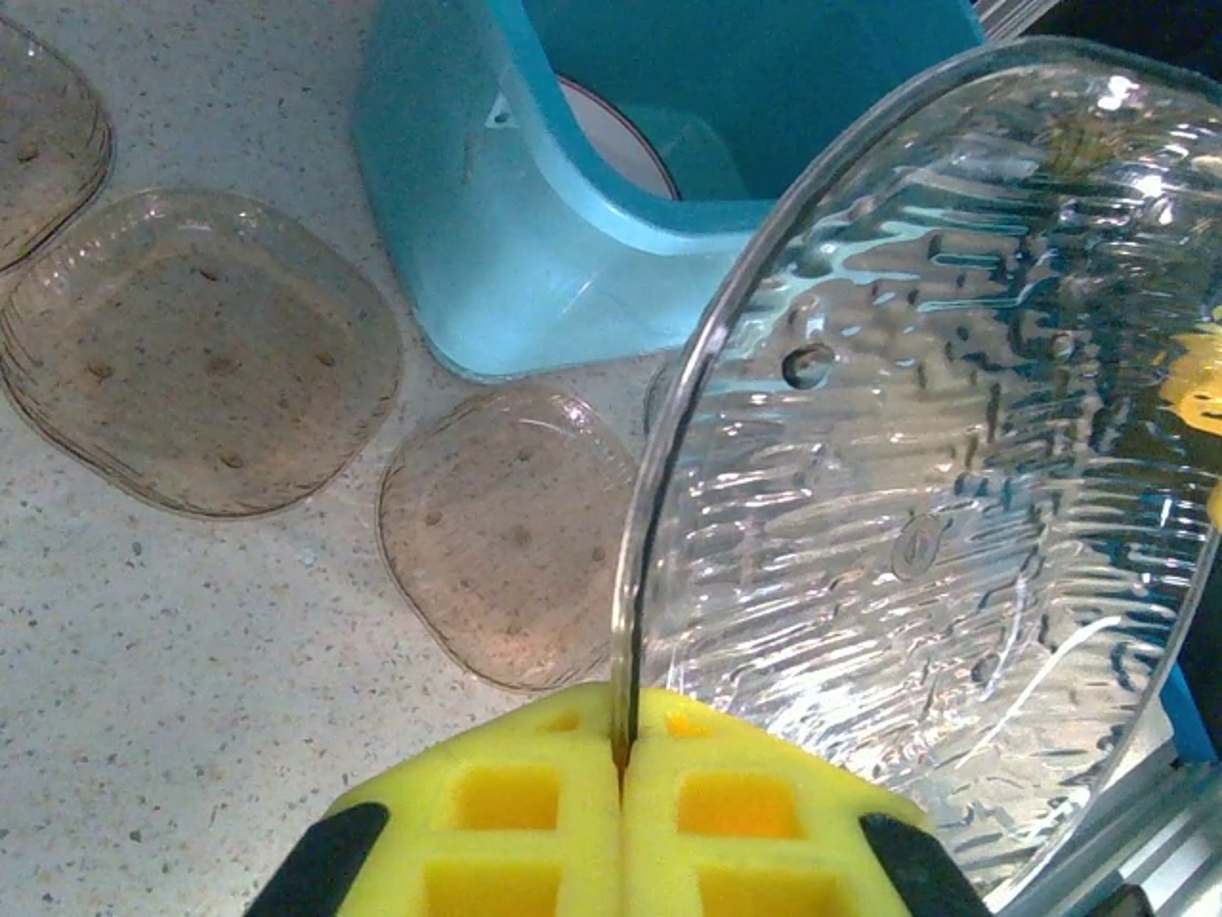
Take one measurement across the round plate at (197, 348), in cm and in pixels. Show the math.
Real size ≈ 14.2 cm
Edge pixels: (109, 480), (290, 222)
Size in pixels = √((290 - 109)² + (480 - 222)²) = 315 px
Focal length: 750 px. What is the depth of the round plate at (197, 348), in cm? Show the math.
Distance from the camera = focal length · real size / size in pixels = 750 · 14.2 / 315 = 33.8 cm
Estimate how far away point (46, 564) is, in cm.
27.6
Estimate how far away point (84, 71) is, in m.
0.341
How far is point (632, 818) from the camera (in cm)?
6.2
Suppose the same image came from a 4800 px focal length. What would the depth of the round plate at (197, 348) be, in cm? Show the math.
Distance from the camera = focal length · real size / size in pixels = 4800 · 14.2 / 315 = 216.4 cm
